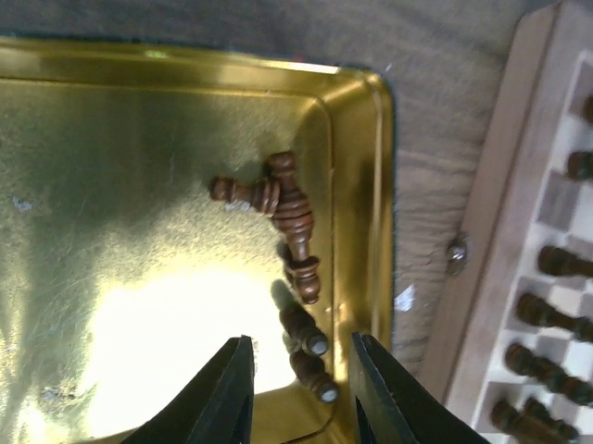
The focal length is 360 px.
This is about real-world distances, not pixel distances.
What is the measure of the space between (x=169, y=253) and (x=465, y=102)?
6.88 inches

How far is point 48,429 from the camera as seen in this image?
0.143m

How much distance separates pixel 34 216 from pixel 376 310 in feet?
0.434

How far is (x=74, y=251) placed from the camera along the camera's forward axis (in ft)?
0.457

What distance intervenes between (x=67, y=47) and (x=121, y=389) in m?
0.130

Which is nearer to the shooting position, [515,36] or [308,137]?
[308,137]

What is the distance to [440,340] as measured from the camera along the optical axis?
204mm

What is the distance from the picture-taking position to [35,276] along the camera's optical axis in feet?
0.444

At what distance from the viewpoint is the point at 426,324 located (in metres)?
0.211

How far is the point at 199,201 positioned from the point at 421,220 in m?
0.119

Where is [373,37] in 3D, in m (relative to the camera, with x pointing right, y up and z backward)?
(0.036, 0.092, -0.175)

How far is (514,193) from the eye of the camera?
0.620 feet

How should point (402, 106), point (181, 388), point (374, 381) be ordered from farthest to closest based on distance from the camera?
point (402, 106), point (181, 388), point (374, 381)

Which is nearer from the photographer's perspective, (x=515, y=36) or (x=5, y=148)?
(x=5, y=148)

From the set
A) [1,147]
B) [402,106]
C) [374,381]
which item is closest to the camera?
[374,381]

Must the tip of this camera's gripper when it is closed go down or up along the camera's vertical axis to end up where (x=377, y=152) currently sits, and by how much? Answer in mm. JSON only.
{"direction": "up", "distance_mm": 61}

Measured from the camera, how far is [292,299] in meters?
0.175

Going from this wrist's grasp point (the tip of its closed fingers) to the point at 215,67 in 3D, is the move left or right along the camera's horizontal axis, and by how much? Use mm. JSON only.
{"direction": "left", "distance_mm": 28}

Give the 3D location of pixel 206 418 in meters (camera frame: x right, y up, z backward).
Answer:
(-0.015, -0.030, -0.056)

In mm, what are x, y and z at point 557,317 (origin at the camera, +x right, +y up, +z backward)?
(133, -48, -185)

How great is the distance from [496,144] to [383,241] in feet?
0.382

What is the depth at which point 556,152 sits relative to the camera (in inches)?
7.72

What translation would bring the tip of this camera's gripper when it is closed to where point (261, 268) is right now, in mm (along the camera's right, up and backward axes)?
(-18, 15, -73)

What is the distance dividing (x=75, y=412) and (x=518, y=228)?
0.226 metres

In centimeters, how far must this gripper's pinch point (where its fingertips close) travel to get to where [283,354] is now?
8.8

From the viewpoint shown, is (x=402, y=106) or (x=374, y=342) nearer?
(x=374, y=342)

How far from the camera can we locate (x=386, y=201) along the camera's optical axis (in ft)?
0.421
